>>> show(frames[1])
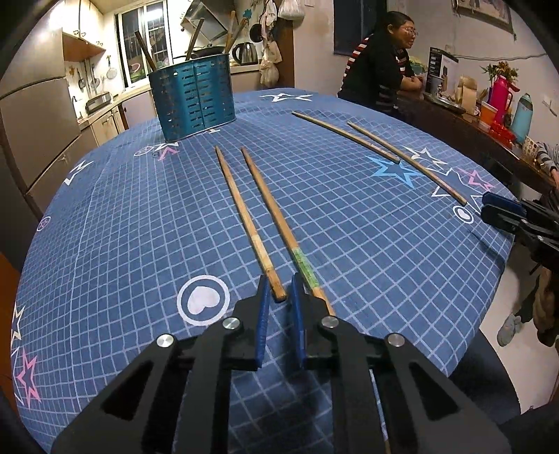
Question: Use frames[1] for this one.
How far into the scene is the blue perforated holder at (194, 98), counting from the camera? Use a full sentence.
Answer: The distance between the lens and the blue perforated holder at (194, 98) is 28.9 cm.

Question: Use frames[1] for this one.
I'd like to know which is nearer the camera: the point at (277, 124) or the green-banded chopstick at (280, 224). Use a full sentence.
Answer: Between the point at (277, 124) and the green-banded chopstick at (280, 224), the lens is nearest to the green-banded chopstick at (280, 224).

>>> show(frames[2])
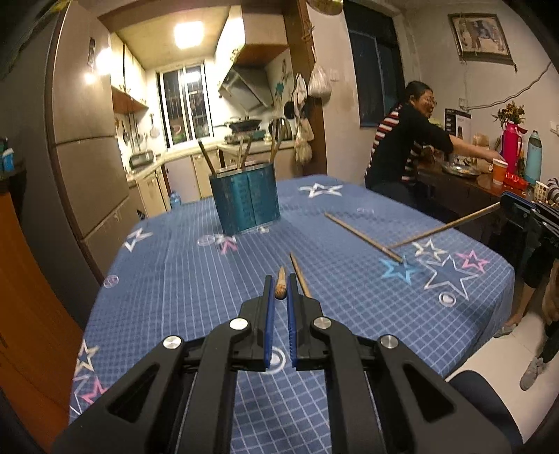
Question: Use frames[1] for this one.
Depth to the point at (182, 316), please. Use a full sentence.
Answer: From where the picture was taken, the point at (182, 316) is about 11.4 cm away.

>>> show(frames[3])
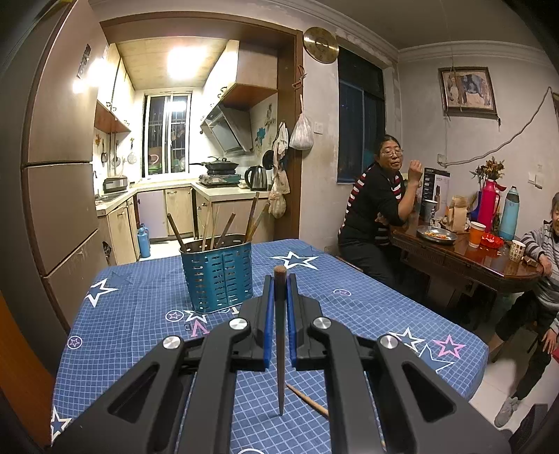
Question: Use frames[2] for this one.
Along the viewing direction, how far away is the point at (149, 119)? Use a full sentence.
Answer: The point at (149, 119) lies at roughly 243.3 cm from the camera.

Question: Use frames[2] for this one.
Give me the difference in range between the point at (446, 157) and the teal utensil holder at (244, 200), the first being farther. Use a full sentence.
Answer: How much farther the point at (446, 157) is than the teal utensil holder at (244, 200) from the camera: 53.2 cm.

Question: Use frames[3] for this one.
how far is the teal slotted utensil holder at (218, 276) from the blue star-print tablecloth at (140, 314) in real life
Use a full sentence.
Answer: A string stretched from the blue star-print tablecloth at (140, 314) to the teal slotted utensil holder at (218, 276) would measure 20.6 cm.

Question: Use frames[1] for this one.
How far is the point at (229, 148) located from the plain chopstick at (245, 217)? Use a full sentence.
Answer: A string stretched from the point at (229, 148) to the plain chopstick at (245, 217) would measure 15.0 cm.

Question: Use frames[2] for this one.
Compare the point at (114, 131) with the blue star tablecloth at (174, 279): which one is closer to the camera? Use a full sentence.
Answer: Of the two, the point at (114, 131) and the blue star tablecloth at (174, 279), the one nearest the camera is the blue star tablecloth at (174, 279).

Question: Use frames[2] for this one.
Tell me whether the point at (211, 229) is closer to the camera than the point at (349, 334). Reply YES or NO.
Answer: NO.

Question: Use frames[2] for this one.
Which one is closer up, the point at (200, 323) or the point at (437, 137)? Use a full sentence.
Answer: Of the point at (200, 323) and the point at (437, 137), the camera is closer to the point at (200, 323).

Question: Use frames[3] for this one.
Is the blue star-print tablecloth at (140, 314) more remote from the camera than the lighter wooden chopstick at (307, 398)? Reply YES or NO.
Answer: YES.

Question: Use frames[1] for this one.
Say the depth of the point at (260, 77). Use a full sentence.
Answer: The range from the camera to the point at (260, 77) is 126.2 cm.

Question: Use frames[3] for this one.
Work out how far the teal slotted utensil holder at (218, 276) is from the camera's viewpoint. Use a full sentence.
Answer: The range from the camera to the teal slotted utensil holder at (218, 276) is 39.9 cm.

